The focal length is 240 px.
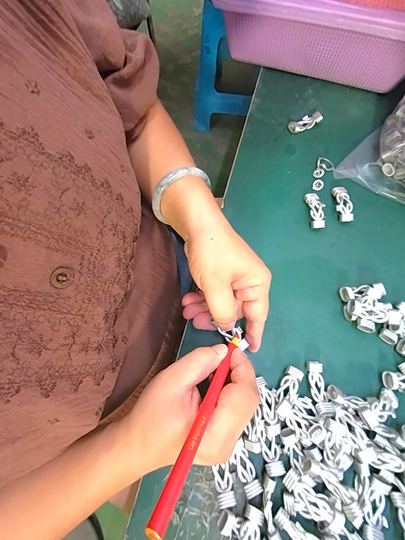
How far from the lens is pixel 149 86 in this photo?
23.0cm

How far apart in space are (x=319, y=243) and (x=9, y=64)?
11.42 inches

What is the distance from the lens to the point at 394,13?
25.3 centimetres

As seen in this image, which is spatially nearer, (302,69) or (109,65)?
(109,65)

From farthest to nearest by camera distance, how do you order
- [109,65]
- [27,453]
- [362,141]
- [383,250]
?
[362,141] > [383,250] > [109,65] > [27,453]

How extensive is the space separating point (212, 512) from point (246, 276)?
0.653ft

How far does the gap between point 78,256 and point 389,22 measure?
1.303ft

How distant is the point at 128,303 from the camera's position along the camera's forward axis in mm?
238

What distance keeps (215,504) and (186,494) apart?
2.5 centimetres

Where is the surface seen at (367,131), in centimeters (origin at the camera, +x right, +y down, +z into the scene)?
(22.4, -18.8, 32.2)

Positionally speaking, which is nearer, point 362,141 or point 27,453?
point 27,453

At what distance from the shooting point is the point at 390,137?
0.286 metres

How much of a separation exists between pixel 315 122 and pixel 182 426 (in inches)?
15.06

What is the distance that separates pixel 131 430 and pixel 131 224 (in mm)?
157

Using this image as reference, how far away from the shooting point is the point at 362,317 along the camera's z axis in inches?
9.18

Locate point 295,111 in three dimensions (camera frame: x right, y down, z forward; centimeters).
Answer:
(13.2, -22.5, 33.7)

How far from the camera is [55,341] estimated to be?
14.3 cm

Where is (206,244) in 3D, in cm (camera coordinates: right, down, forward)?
(0.4, -2.1, 19.5)

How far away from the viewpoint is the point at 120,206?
18.0cm

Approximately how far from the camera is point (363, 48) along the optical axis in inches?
11.47

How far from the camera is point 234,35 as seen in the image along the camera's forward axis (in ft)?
1.103

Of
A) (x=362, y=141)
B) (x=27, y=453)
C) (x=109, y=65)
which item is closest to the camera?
(x=27, y=453)

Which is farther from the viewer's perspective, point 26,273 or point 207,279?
point 207,279
